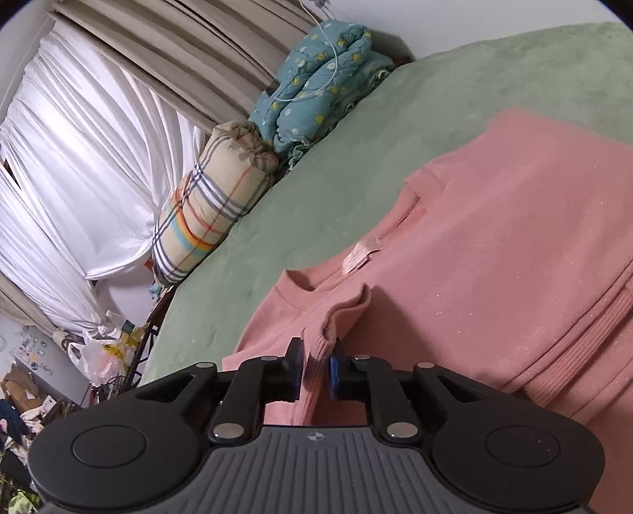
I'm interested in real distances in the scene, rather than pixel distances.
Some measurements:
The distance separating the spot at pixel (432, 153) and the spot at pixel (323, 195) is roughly 23 cm.
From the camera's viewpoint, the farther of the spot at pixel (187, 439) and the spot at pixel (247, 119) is the spot at pixel (247, 119).
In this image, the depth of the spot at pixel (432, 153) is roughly 31 cm.
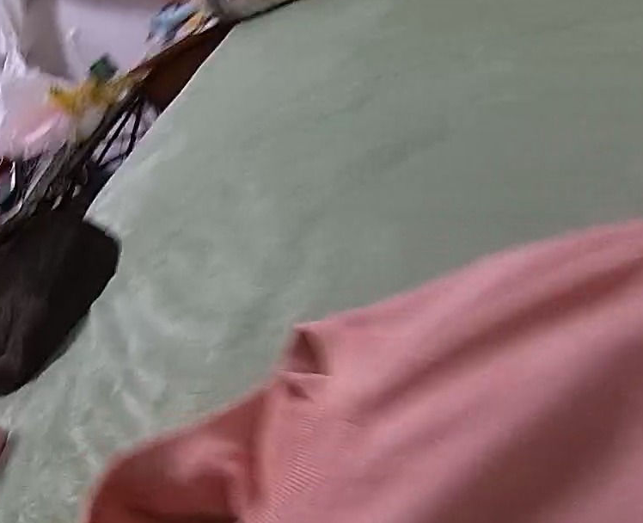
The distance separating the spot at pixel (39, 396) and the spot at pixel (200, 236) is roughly 22 cm.
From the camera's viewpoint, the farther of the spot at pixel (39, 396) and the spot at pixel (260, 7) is the spot at pixel (260, 7).
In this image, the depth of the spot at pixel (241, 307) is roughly 48 cm.
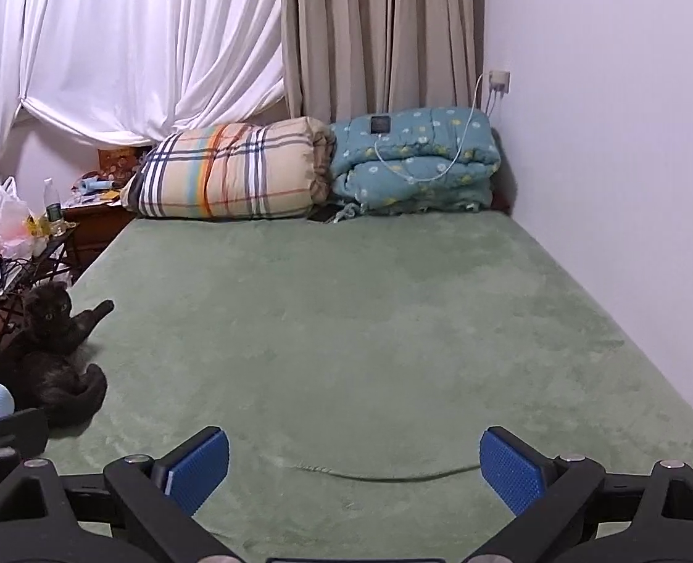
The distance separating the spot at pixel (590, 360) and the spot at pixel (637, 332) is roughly 20 cm.
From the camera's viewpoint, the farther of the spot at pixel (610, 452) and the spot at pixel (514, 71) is the spot at pixel (514, 71).
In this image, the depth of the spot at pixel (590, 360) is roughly 85 cm.
